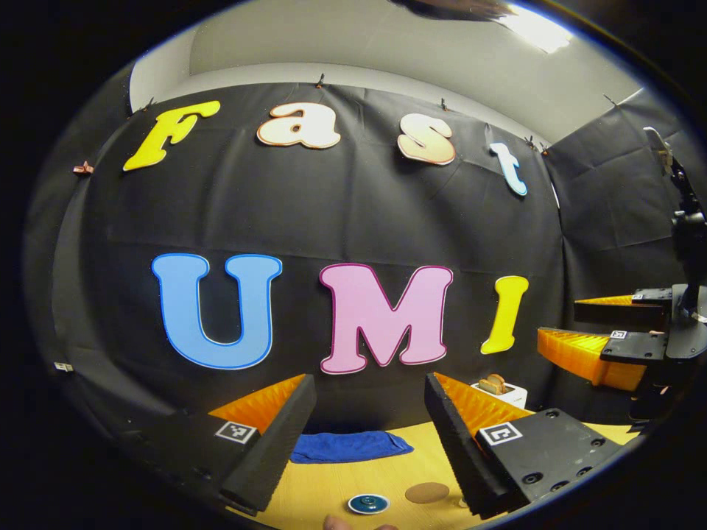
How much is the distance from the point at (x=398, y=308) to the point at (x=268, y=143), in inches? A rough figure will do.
24
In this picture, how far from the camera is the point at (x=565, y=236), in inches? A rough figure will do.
26
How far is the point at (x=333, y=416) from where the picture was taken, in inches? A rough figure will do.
20
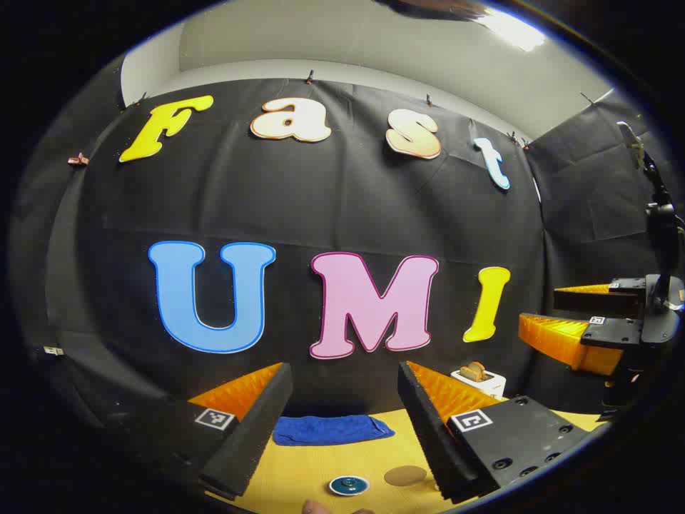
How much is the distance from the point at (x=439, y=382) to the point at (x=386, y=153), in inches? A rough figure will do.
27
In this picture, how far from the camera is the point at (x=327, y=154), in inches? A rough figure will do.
23
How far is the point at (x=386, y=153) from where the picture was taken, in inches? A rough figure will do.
24
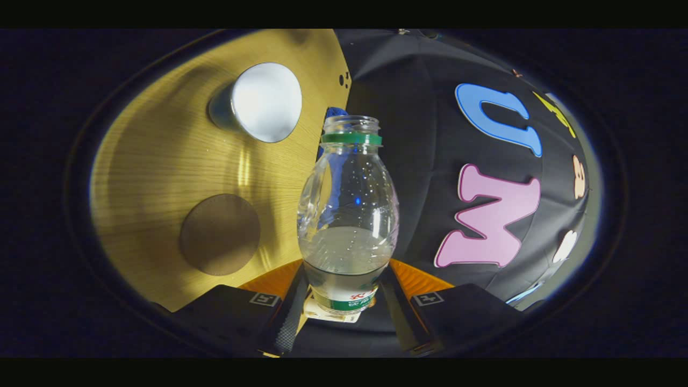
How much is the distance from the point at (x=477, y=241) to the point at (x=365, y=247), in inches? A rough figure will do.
23
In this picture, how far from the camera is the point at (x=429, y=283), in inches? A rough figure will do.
4
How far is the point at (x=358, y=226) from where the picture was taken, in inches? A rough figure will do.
4
